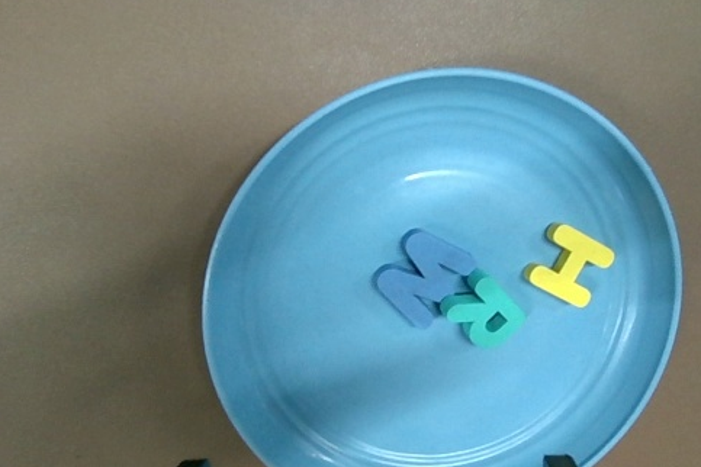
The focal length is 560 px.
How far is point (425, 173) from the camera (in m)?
0.23
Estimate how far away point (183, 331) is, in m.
0.24
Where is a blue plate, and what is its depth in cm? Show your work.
Position in the image: (225, 331)
Edge pixels: (203, 297), (681, 297)
Span in the image = 681 - 203 = 478 px
Physical span ≈ 19.5 cm
Distance = focal length · physical span / span in the image = 560 · 19.5 / 478 = 22.8 cm
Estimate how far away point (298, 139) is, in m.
0.20
